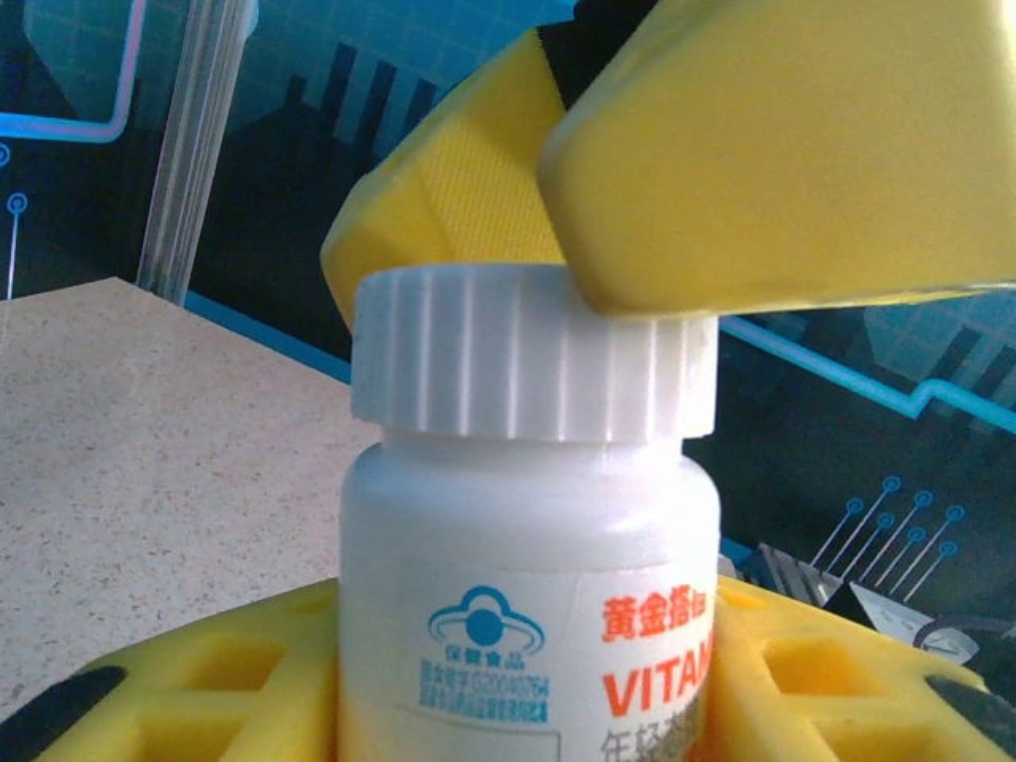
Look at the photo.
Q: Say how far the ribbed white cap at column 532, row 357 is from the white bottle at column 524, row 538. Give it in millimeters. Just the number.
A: 16
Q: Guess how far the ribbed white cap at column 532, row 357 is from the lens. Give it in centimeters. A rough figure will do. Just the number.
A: 5
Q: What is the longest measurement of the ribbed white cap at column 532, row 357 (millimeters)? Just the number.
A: 37
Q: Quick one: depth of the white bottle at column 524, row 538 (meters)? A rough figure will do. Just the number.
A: 0.05
